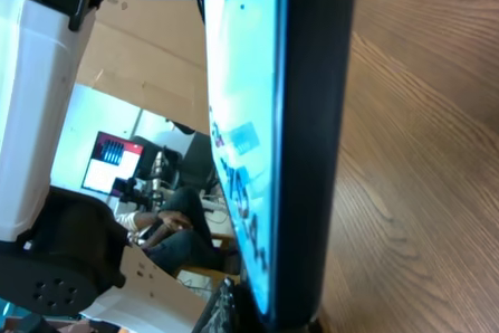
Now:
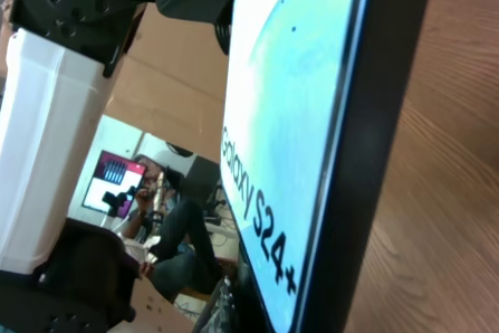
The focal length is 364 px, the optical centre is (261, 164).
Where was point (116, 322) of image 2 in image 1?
[106, 288]
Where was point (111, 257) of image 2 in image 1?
[98, 225]
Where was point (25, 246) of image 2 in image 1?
[5, 212]
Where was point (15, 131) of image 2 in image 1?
out of view
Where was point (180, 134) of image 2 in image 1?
[173, 109]
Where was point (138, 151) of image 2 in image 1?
[136, 131]
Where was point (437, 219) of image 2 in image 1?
[430, 180]
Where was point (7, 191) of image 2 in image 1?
out of view
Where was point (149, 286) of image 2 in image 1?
[140, 254]
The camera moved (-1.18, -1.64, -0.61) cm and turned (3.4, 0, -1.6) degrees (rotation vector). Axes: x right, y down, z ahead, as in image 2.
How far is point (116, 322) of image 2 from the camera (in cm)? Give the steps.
In image 1: (106, 288)
Lens distortion: small
With the camera's turn undone = (106, 288) rotated by (-3.4, 0, 1.6) degrees = (99, 308)
Disparity in x = 99 - 116 = -17 px
Pixels from centre = 99 - 261 = -162 px
Depth = (focal length × move right - pixels from centre × move ahead) / disparity = (364 × (-1.18) - (-162) × (-0.61)) / (-17) = (-429.52 - 98.82) / (-17) = -528.34 / (-17) = 31.1 cm
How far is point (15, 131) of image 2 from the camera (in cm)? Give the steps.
In image 1: out of view, so can't triangulate
Depth by eye ≈ 22.6 cm
